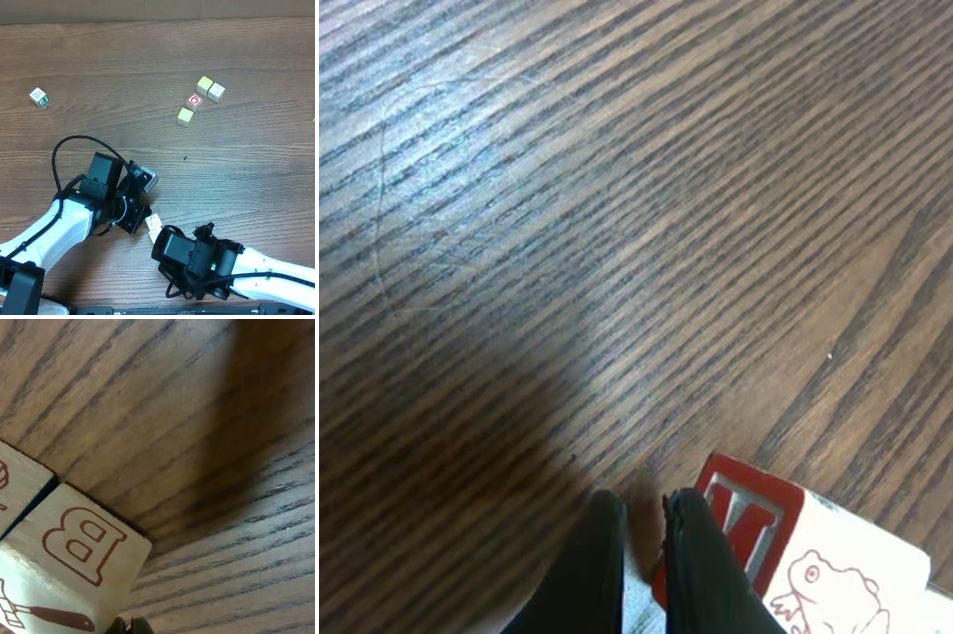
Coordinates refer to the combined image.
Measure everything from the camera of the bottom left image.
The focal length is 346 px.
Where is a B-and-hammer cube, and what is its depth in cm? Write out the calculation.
Location: (71, 580)
Edge pixels: (8, 534), (118, 612)
Size in pixels = √((118 − 8)² + (612 − 534)²) = 135 px
Real size ≈ 3.2 cm
Distance from the camera = focal length × real size ÷ size in pixels = 346 × 3.2 ÷ 135 = 8.2 cm
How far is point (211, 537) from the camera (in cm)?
9.3
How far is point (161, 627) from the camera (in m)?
0.124
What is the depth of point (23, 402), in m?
0.086
